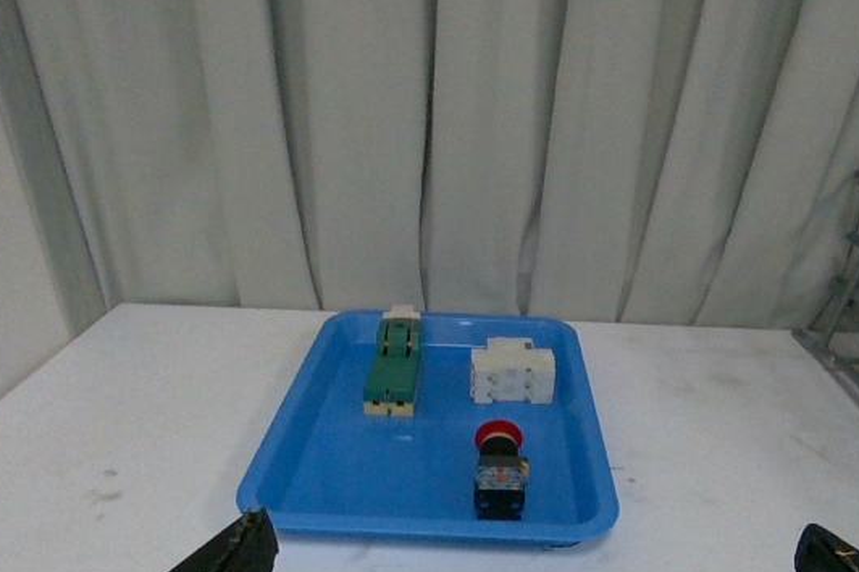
**I need to center on the blue tray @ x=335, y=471. Shift left or right?
Options: left | right**
left

**How far must you still advance to be level with the blue tray?
Options: 515 millimetres | 214 millimetres | 332 millimetres**
332 millimetres

